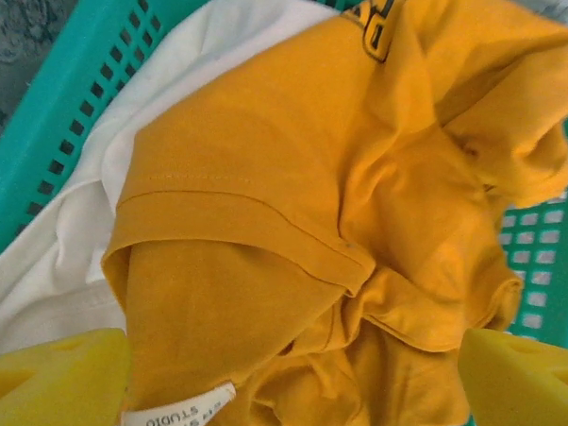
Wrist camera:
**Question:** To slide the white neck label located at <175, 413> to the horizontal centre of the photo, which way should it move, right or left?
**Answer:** Right.

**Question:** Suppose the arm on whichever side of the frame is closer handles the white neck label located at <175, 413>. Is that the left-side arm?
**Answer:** Yes.

